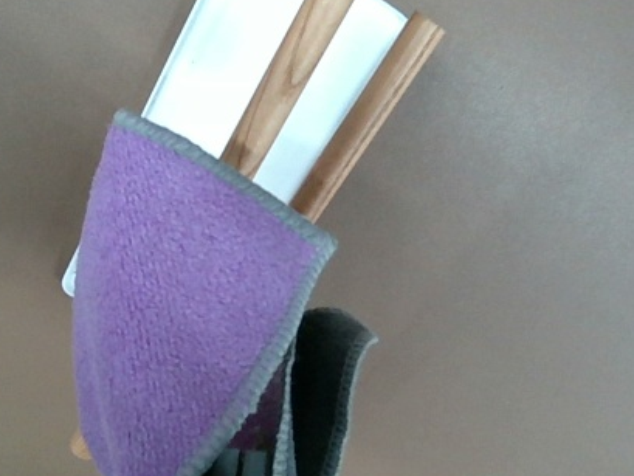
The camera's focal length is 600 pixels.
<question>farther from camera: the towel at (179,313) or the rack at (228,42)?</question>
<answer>the rack</answer>
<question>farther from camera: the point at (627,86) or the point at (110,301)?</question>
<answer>the point at (627,86)</answer>
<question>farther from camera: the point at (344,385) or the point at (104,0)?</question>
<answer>the point at (104,0)</answer>
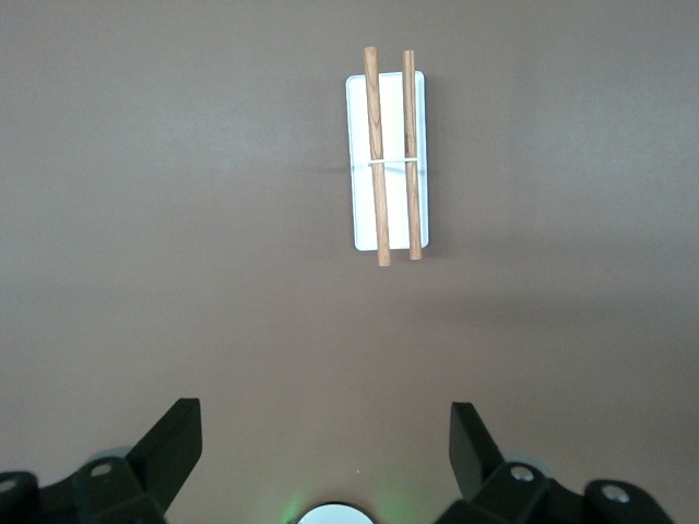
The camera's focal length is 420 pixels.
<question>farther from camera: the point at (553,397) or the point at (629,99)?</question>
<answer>the point at (553,397)</answer>
